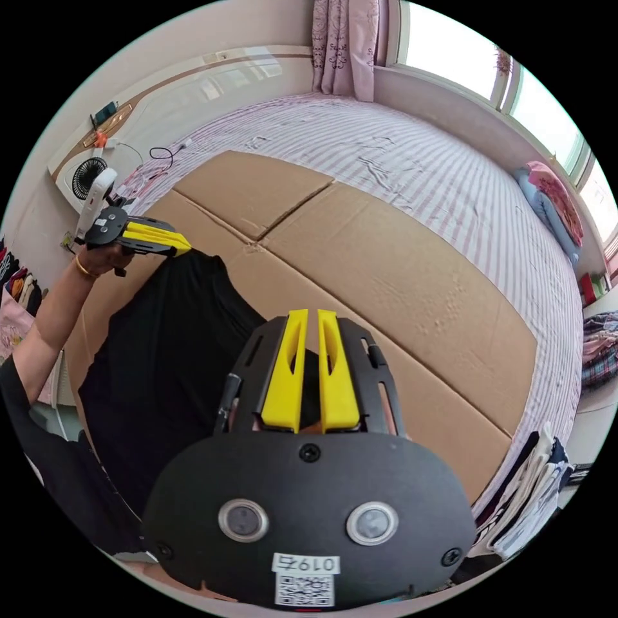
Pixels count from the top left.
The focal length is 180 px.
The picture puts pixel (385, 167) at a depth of 51 cm.
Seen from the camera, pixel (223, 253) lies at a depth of 36 cm.
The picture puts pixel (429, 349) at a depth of 28 cm.
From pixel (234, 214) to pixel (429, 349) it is 53 cm.
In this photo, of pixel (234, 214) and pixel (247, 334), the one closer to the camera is pixel (247, 334).
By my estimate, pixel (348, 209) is 39 cm from the camera.
